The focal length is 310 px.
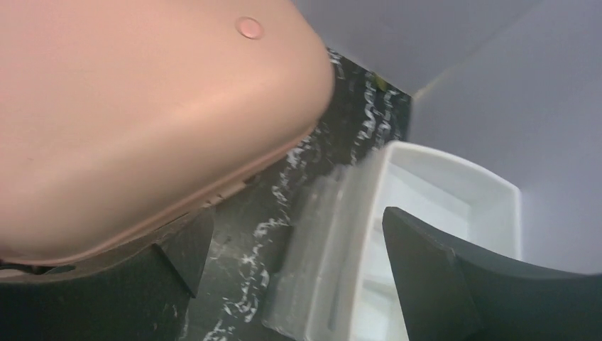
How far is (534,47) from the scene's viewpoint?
0.473m

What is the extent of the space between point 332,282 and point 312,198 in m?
0.178

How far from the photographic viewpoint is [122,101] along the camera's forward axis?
25.2 centimetres

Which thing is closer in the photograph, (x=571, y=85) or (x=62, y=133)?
(x=62, y=133)

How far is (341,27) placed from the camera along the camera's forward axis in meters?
0.649

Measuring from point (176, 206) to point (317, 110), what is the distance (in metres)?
0.190

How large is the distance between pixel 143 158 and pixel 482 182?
37.6cm

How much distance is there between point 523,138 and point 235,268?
1.490 ft

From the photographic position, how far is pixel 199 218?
130 millimetres

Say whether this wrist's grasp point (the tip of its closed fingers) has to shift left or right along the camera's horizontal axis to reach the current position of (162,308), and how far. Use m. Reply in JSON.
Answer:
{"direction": "left", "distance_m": 0.041}

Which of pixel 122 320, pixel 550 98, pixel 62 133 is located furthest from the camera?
pixel 550 98

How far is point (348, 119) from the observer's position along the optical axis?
640 mm

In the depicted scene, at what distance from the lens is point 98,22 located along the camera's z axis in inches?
10.18

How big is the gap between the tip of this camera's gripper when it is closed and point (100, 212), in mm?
188

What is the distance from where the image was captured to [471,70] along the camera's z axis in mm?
592

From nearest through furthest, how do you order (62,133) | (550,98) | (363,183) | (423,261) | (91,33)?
1. (423,261)
2. (62,133)
3. (91,33)
4. (363,183)
5. (550,98)

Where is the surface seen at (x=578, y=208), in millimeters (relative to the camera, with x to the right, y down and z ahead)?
(297, 37, 326)

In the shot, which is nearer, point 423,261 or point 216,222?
point 423,261

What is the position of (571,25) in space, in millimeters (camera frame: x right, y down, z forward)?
(381, -210, 431)

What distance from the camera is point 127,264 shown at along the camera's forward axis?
0.258 ft

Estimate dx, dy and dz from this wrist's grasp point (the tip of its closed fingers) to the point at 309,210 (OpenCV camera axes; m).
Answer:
(0.015, 0.040, 0.348)

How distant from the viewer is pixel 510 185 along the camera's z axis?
1.228 ft

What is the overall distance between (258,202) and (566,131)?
433 mm

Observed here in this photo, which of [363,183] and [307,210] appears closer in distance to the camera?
[363,183]

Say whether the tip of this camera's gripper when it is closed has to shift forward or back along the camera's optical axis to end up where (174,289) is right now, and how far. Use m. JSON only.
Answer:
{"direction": "back", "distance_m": 0.045}

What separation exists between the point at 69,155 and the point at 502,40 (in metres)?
0.665

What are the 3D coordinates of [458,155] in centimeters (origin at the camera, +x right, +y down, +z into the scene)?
(26.8, -3.2, 52.4)
